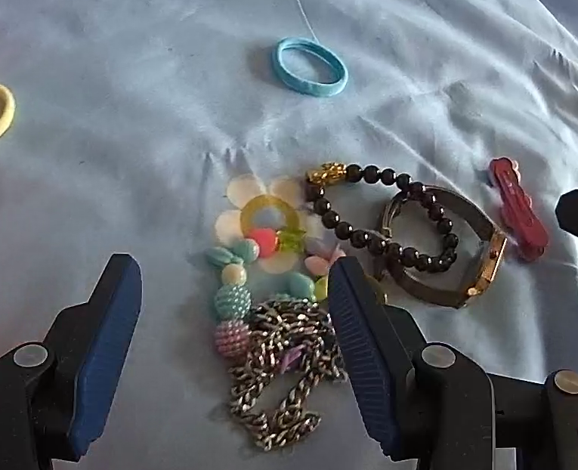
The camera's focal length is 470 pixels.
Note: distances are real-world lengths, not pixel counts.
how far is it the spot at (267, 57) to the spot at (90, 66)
0.090 metres

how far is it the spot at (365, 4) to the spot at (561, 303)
0.202 metres

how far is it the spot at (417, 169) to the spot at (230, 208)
0.098 metres

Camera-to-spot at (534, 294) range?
0.213 metres

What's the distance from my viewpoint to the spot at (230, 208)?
0.191 metres

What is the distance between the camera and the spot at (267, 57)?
0.227 metres

